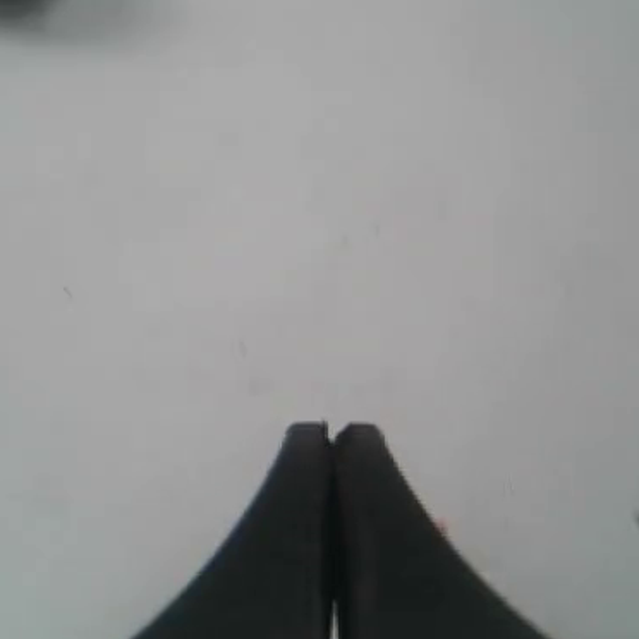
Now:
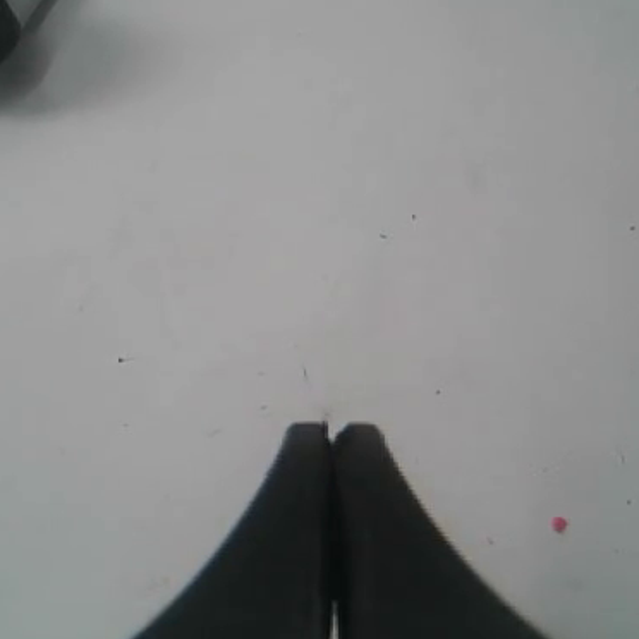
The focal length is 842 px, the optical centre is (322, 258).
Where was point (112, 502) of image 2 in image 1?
[33, 436]
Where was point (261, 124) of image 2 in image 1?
[253, 111]
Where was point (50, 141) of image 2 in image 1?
[44, 72]
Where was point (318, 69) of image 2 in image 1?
[318, 72]
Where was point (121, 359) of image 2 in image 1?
[69, 302]
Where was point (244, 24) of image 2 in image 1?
[257, 9]
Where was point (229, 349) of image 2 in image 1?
[175, 318]
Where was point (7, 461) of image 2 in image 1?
out of view
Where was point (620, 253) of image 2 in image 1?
[552, 318]
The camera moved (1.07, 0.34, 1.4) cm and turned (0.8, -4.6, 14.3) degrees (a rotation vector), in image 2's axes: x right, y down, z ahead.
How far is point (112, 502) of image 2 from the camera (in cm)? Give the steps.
Match in image 1: (33, 436)
Lens distortion: small
Corrected for the turn = (33, 436) rotated by (-0.8, 4.6, -14.3) degrees = (158, 501)
Disparity in x = 158 - 112 = 46 px
Pixels from centre = 158 - 322 = -164 px
Depth = (focal length * move right - pixels from centre * move ahead) / disparity = (842 * 1.07 - (-164) * 1.4) / 46 = (900.94 - (-229.6)) / 46 = 1130.54 / 46 = 24.6 cm
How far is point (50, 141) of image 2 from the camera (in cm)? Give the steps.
Match in image 1: (44, 72)
Lens distortion: small
Corrected for the turn = (44, 72) rotated by (-0.8, 4.6, -14.3) degrees = (83, 153)
Disparity in x = 83 - 50 = 33 px
Pixels from centre = 83 - 322 = -239 px
Depth = (focal length * move right - pixels from centre * move ahead) / disparity = (842 * 1.07 - (-239) * 1.4) / 33 = (900.94 - (-334.6)) / 33 = 1235.54 / 33 = 37.4 cm
